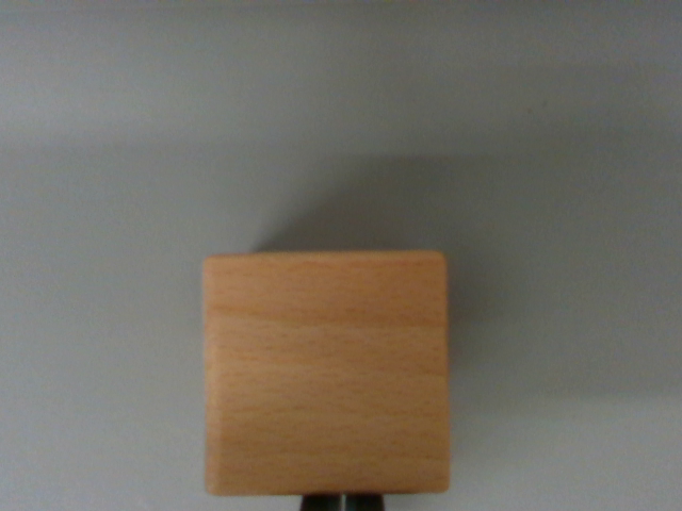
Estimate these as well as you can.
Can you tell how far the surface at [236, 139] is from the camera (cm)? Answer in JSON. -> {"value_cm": 15.7}
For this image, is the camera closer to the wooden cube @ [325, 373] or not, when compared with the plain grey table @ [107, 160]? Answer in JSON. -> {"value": true}
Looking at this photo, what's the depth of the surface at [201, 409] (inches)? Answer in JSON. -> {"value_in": 6.3}
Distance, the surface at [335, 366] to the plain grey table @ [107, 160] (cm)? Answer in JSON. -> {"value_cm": 8.0}
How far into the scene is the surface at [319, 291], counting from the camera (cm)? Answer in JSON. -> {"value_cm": 11.8}
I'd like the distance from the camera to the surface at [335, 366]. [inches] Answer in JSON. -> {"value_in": 4.6}
